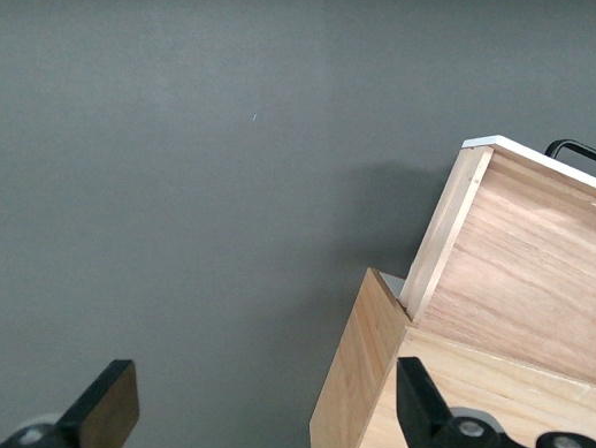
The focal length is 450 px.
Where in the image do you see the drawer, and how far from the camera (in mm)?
(552, 272), 508 mm

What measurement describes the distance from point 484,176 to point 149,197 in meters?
0.42

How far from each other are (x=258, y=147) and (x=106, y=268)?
27.0cm

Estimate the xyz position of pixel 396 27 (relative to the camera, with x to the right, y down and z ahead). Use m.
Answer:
(0.124, -0.248, 0.557)

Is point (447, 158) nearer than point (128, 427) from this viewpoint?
No

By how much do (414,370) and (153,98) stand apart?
52.8 cm

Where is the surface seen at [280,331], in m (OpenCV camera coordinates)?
(-0.026, 0.153, 0.639)

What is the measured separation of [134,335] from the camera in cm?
63.8

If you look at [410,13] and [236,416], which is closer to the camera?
[410,13]

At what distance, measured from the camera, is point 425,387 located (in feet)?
0.42

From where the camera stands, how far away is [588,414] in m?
0.43

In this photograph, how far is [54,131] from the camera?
0.58 meters

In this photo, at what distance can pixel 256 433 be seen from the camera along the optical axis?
2.209ft

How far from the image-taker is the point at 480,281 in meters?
0.51

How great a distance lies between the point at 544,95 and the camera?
577 mm

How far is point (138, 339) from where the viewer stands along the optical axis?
639 mm

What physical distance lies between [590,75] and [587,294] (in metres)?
0.28

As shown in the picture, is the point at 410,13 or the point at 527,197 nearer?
the point at 527,197
